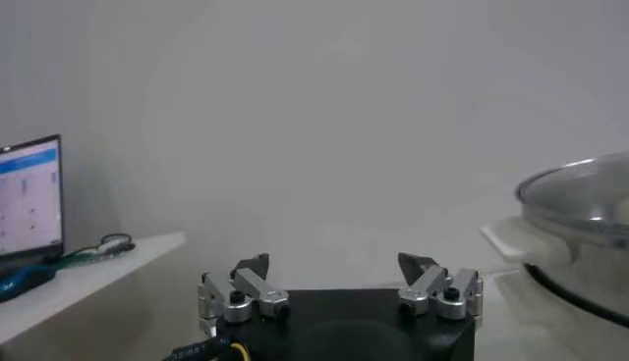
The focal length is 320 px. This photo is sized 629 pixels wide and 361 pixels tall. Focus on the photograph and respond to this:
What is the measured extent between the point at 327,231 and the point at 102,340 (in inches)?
24.98

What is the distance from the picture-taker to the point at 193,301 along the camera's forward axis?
73.1 cm

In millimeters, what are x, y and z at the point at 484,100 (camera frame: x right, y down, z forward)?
(300, -150, 579)

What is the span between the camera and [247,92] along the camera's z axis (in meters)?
0.652

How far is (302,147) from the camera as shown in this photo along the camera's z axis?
647 millimetres

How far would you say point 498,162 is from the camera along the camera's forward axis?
1.930ft

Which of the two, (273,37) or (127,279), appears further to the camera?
(127,279)

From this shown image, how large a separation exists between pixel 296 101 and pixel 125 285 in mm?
590

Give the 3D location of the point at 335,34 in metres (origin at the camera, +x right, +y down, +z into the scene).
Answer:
(0.034, -0.282, 0.611)

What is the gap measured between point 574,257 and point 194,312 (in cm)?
72.6

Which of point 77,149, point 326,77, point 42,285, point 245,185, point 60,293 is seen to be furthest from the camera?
point 77,149

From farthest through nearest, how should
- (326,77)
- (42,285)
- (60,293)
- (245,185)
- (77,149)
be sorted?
(77,149)
(245,185)
(326,77)
(42,285)
(60,293)

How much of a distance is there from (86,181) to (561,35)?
100.3cm

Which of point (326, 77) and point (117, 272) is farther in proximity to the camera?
point (326, 77)

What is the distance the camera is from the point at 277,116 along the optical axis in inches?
25.49

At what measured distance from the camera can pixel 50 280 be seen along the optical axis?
17.68 inches

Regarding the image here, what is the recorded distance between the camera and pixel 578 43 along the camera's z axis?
541mm

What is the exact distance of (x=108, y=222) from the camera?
2.442ft

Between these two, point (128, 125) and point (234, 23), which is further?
point (128, 125)

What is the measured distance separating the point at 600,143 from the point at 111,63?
969 millimetres

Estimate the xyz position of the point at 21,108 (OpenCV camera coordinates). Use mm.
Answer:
(-696, -177, 751)

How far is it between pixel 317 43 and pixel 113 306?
763 mm

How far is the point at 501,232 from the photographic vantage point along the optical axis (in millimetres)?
298
